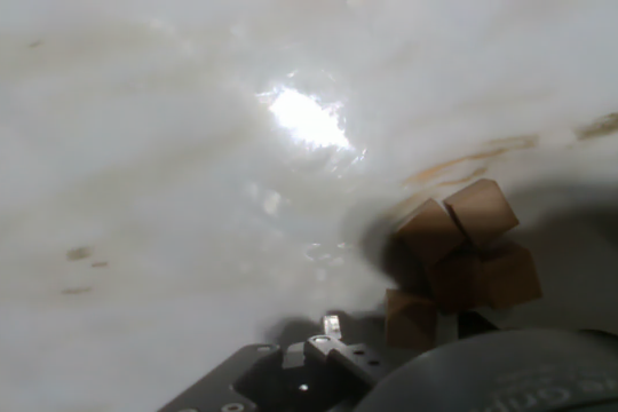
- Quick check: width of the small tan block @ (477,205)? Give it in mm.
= 21
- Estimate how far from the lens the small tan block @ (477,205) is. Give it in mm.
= 205
